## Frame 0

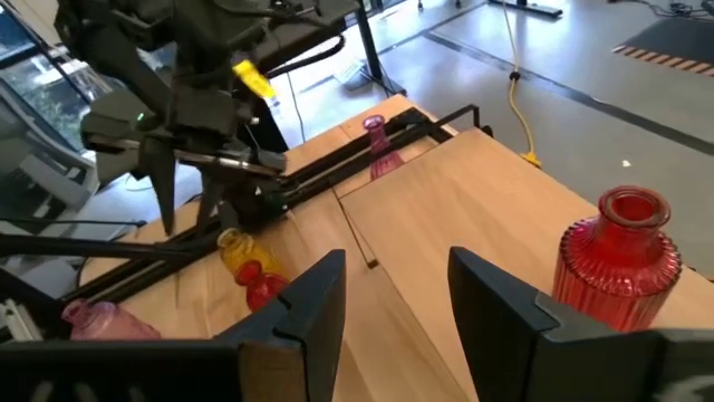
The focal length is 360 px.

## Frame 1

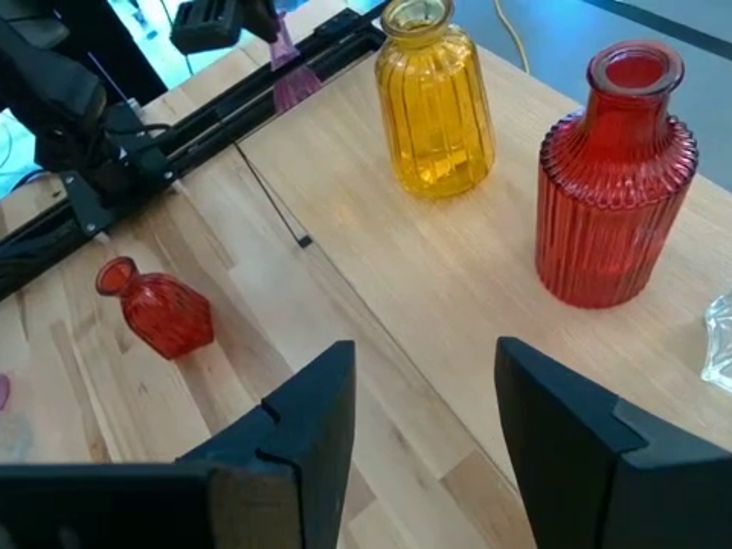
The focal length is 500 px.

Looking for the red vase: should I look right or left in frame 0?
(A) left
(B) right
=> (B)
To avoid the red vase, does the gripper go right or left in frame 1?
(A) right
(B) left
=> (B)
